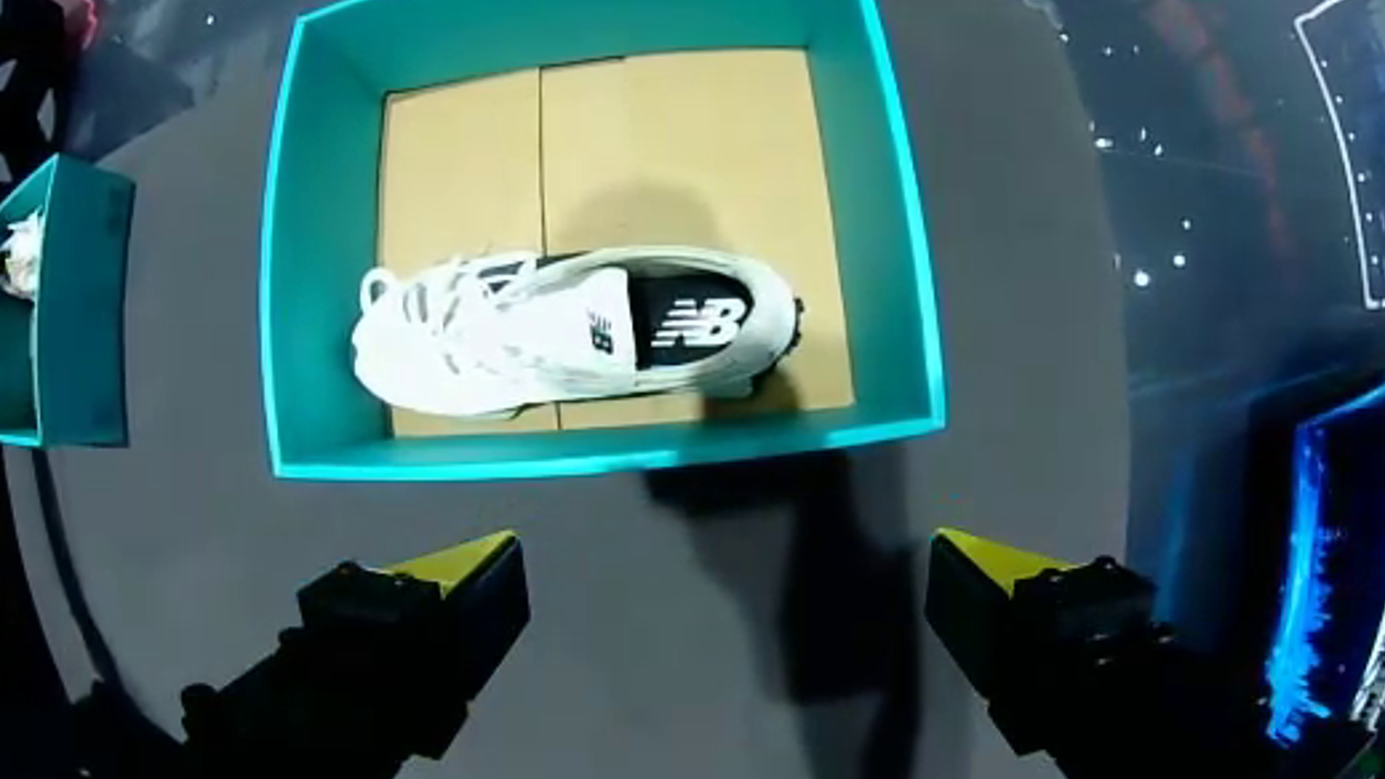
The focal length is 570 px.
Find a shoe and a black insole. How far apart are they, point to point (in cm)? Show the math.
Shoe: pixel (492, 337), depth ≈ 29.9 cm
Black insole: pixel (689, 318), depth ≈ 35.2 cm
Difference in the image plane ≈ 10.9 cm
Depth difference = 35.2 − 29.9 = 5.3 cm
Total distance = √(difference in the image plane² + depth difference²) = √(10.9² + 5.3²) = 12.1 cm
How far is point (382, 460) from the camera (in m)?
0.27
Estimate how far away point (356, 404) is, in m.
0.34
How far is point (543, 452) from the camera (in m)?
0.28
